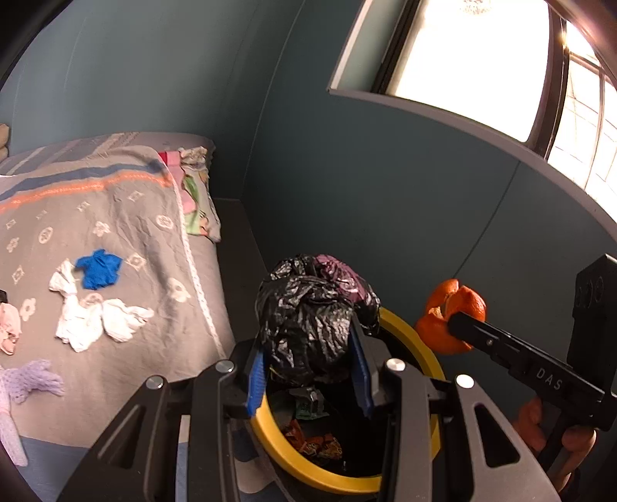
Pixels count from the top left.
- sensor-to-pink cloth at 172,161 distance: 25.8 in
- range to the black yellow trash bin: 13.2 in
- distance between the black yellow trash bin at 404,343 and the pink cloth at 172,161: 32.9 in
